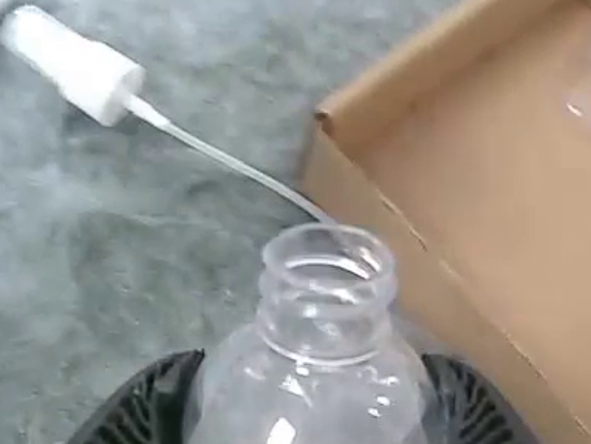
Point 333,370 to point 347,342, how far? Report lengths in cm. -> Approximately 0.5 centimeters.
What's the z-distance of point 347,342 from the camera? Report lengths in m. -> Approximately 0.119 meters.
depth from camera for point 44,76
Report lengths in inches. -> Approximately 10.8 inches.
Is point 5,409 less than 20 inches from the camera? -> Yes.
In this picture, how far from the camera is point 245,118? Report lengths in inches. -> Approximately 11.3 inches.
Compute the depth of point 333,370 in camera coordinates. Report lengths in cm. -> Approximately 11.8 centimeters.
